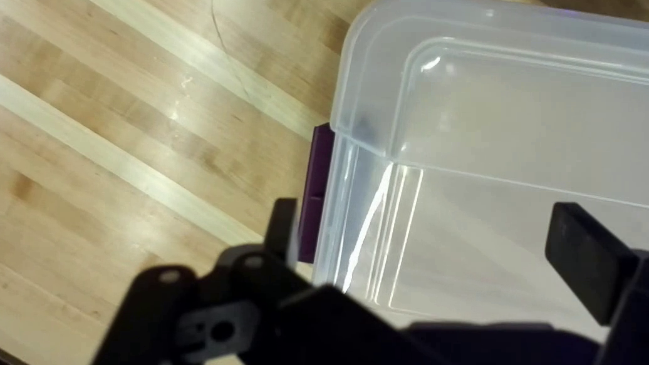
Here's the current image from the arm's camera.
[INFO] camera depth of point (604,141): 240 millimetres
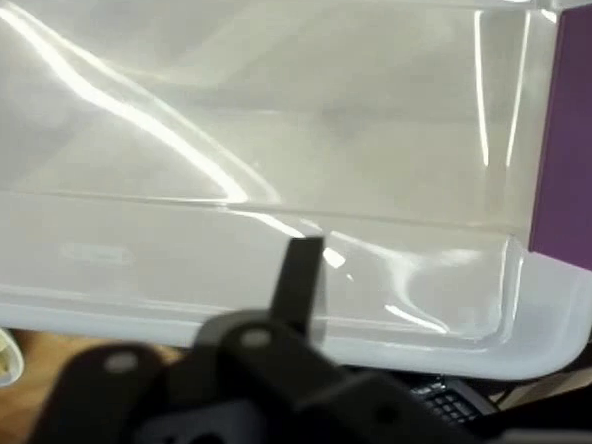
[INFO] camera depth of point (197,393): 113 millimetres
